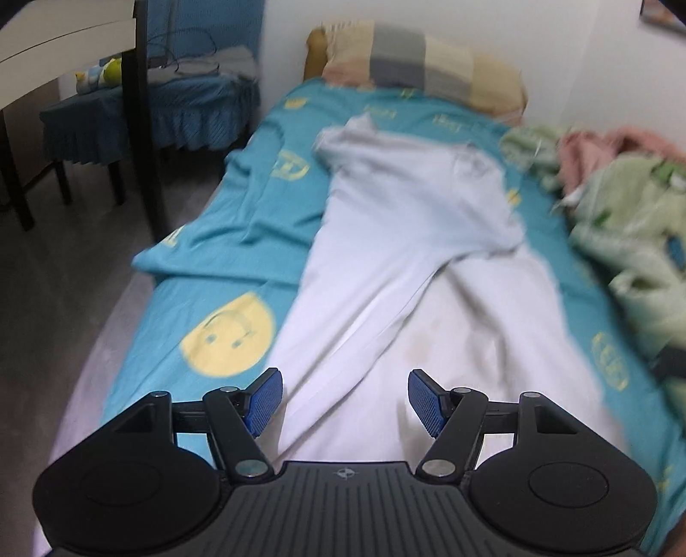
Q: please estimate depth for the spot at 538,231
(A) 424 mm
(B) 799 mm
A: A
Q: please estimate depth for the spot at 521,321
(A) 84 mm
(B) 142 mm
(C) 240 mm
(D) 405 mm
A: C
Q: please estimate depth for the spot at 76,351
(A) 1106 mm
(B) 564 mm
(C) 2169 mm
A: B
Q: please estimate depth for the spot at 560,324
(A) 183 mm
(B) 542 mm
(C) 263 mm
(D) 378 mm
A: C
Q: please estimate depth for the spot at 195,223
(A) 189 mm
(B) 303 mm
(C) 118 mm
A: B
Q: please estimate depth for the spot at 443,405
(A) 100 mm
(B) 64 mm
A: A
